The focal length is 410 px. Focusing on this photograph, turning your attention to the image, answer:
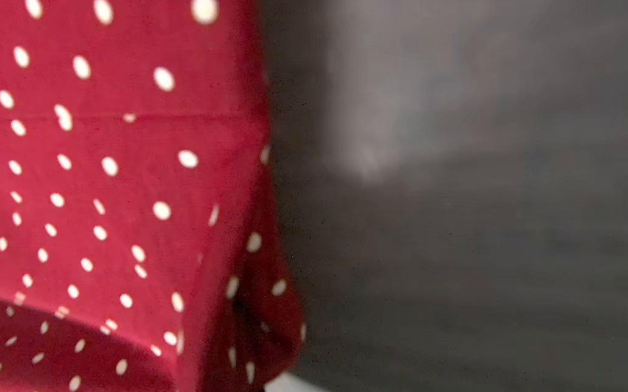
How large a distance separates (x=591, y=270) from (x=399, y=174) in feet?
0.080

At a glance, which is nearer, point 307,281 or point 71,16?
point 71,16

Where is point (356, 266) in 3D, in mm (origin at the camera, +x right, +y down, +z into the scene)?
(7, 11, 76)

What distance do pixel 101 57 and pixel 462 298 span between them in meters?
0.067

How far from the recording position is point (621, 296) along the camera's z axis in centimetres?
5.9

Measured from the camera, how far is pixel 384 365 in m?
0.084

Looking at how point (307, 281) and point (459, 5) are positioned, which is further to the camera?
point (307, 281)

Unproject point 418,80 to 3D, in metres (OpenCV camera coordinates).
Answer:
(0.013, -0.014, 0.054)

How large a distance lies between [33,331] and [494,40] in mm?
145

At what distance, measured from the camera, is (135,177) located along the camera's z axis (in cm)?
7.6

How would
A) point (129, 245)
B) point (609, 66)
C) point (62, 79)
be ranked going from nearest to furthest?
point (609, 66)
point (62, 79)
point (129, 245)

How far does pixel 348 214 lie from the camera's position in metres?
0.071

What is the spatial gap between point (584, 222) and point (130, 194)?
2.86 inches

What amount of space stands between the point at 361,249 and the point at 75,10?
0.060 metres

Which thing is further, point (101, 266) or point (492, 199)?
point (101, 266)

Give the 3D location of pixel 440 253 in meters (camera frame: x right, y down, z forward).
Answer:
(0.018, 0.008, 0.067)

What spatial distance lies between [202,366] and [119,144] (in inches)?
1.56

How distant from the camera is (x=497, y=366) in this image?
0.073m

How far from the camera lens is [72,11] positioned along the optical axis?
0.057 m

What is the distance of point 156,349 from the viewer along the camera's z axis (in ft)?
0.354

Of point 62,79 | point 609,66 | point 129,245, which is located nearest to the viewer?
point 609,66

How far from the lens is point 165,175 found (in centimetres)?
7.3

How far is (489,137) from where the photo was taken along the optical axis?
0.055 meters
